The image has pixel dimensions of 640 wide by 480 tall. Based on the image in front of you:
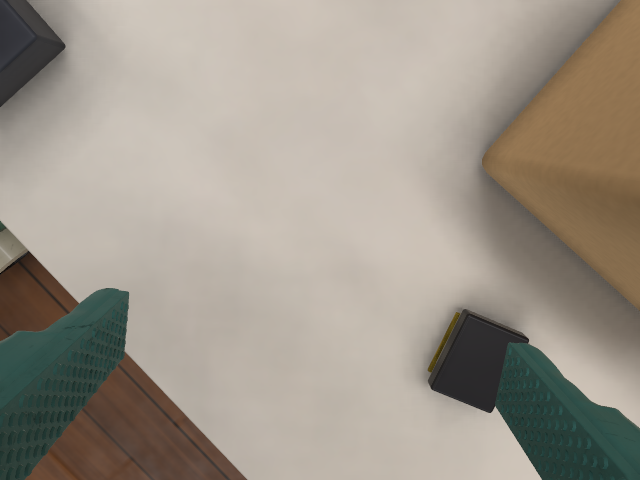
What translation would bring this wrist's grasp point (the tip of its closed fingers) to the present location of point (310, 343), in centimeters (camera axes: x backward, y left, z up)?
(-14.9, 0.4, -2.4)

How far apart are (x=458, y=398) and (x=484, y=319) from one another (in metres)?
0.049

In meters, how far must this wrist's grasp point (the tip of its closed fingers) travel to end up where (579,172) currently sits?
0.114

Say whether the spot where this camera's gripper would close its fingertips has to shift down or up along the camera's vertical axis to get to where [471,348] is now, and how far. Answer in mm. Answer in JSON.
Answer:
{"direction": "down", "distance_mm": 24}

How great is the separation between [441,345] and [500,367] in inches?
1.38

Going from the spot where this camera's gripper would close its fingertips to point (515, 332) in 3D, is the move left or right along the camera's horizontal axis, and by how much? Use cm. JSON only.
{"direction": "right", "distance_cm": 11.2}

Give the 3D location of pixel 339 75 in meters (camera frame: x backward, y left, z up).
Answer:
(-0.325, -0.011, 0.089)

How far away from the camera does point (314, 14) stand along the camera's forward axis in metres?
0.318

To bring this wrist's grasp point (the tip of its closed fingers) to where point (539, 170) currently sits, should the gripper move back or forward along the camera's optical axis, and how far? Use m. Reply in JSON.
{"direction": "forward", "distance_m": 0.045}

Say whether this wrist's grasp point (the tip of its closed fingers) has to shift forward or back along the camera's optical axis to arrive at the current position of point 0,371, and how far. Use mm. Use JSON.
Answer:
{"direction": "back", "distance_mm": 74}

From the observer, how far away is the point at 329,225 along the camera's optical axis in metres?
0.340

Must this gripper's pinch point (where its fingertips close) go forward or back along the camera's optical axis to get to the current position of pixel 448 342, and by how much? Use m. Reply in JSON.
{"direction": "forward", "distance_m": 0.140}

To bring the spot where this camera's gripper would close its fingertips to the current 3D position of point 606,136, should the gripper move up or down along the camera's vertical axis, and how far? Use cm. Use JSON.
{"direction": "up", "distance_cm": 7.5}

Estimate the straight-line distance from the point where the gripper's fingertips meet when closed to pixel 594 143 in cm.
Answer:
12.7

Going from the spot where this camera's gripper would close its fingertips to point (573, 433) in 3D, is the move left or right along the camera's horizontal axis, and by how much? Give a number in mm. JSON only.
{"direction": "right", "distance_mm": 66}

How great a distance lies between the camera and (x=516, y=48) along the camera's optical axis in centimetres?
32.5

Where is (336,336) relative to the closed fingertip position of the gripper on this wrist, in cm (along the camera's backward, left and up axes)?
(-14.8, -1.1, -2.0)

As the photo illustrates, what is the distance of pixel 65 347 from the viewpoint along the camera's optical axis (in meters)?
0.150

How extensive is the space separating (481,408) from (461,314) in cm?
5.6

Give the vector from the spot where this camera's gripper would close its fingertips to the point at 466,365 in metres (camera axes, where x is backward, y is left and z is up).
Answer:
(-0.135, -0.085, -0.034)
